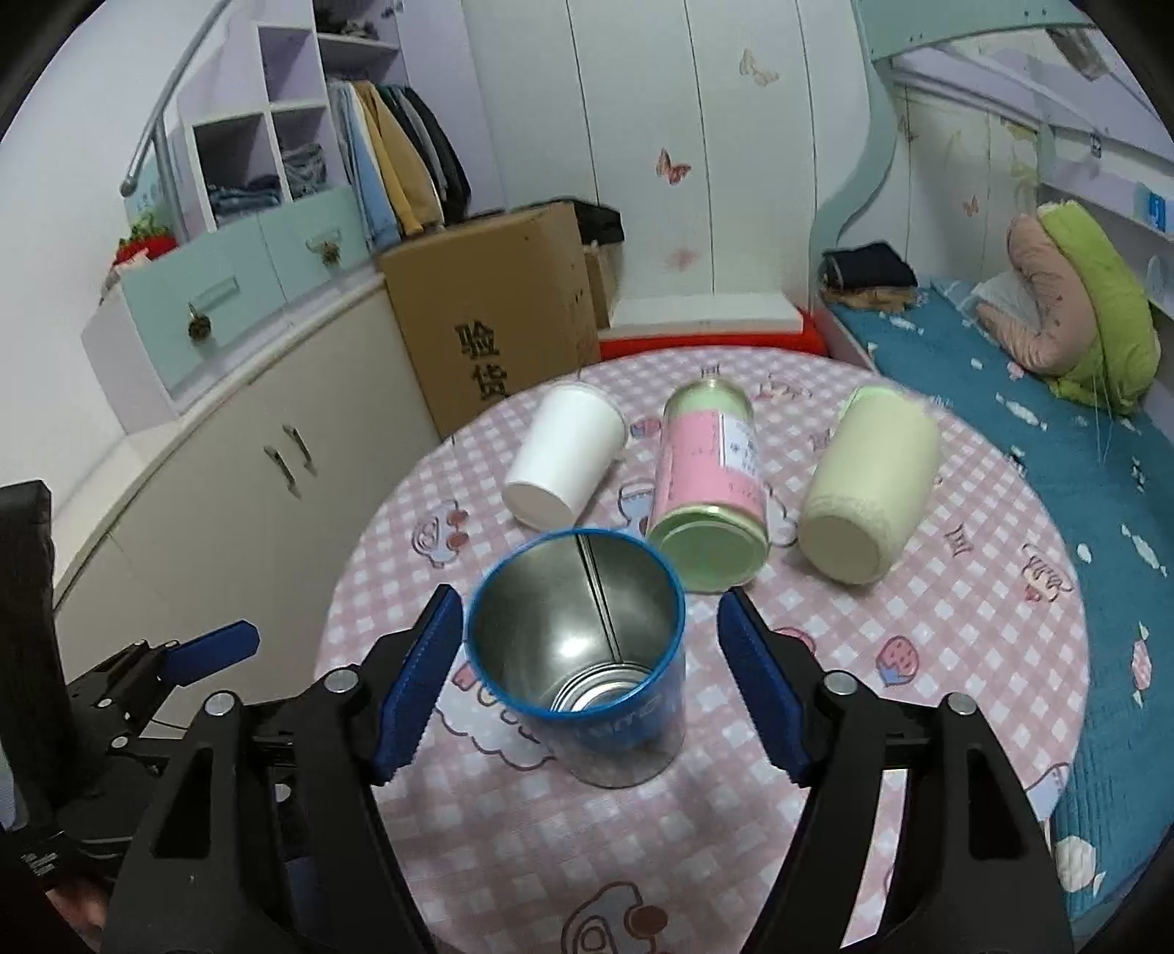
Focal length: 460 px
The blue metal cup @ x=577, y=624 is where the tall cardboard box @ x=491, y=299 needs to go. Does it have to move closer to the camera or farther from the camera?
closer

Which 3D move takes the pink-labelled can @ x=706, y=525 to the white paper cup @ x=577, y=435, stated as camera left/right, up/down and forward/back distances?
left by 66 mm; up by 52 mm; forward by 84 mm

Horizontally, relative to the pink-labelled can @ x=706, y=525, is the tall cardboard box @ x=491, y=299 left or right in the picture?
left

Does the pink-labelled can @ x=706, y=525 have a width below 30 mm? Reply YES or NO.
NO

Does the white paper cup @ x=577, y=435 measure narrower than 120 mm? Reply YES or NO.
YES

